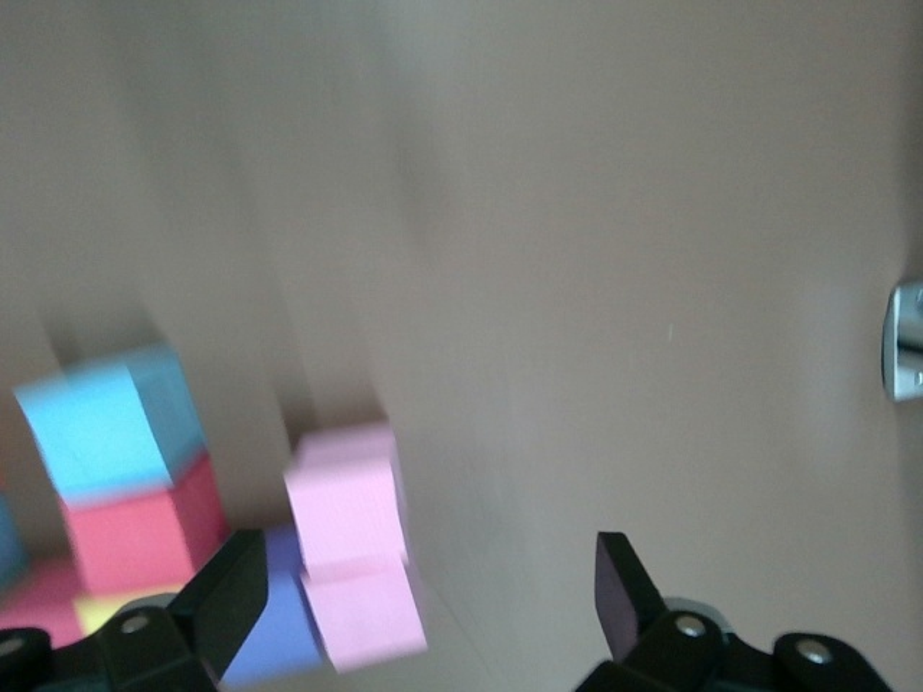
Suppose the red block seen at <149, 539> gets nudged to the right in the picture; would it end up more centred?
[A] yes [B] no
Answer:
A
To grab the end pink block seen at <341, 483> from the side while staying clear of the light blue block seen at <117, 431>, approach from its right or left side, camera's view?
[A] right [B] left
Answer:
A
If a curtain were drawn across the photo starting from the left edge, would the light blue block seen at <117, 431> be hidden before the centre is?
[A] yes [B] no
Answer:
A
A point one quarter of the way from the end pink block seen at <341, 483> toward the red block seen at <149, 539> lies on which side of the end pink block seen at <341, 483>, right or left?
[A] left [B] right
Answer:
A
